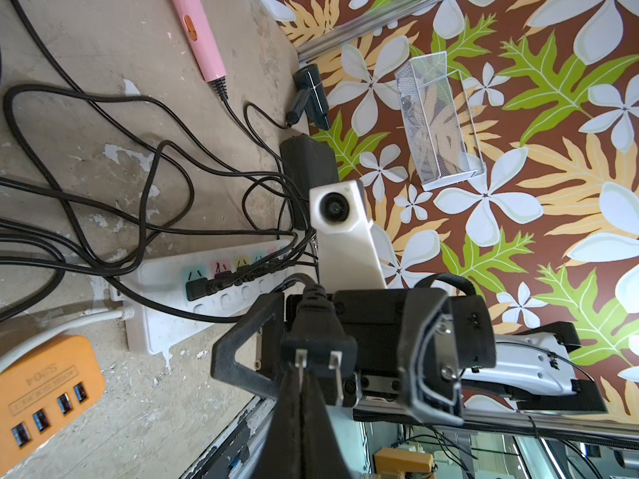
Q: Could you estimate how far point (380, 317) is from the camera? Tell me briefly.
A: 7.0 in.
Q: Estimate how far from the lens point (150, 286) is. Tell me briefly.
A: Around 9.1 in.
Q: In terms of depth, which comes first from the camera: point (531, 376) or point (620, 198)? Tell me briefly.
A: Looks like point (531, 376).
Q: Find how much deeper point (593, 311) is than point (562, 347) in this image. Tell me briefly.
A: 11.7 in behind.
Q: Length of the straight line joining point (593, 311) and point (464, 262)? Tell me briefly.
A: ~10.4 in
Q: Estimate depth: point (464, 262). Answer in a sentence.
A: It's 28.4 in away.
